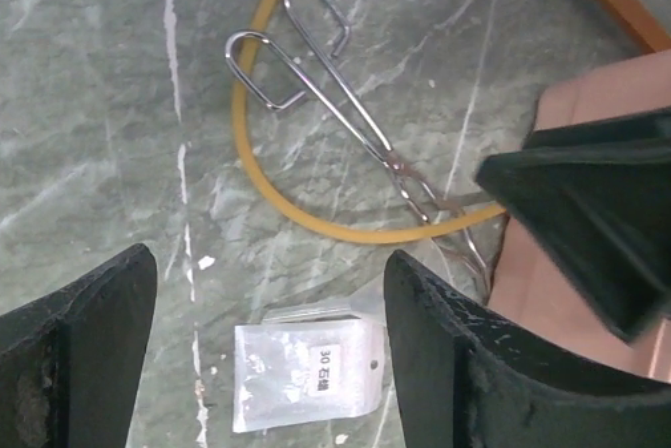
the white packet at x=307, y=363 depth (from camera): 32.9 centimeters.
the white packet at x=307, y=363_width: 5.7 centimeters.
